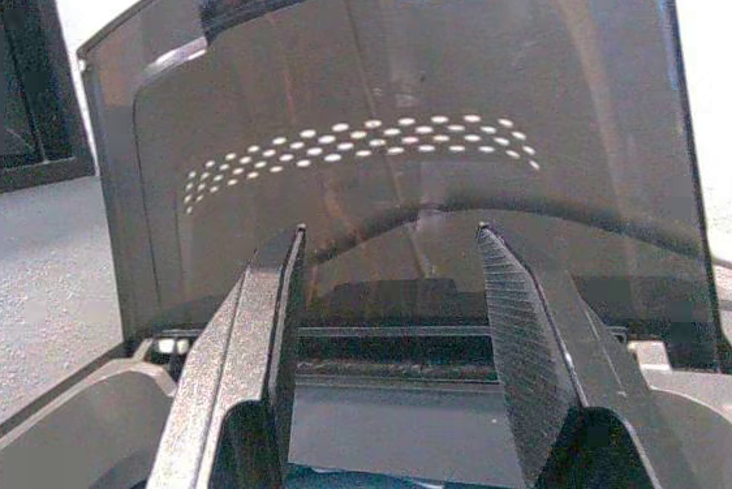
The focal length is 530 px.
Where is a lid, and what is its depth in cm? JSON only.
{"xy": [413, 65], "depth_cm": 33.2}
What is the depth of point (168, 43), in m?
0.408
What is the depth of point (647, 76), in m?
0.277
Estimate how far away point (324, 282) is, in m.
0.385
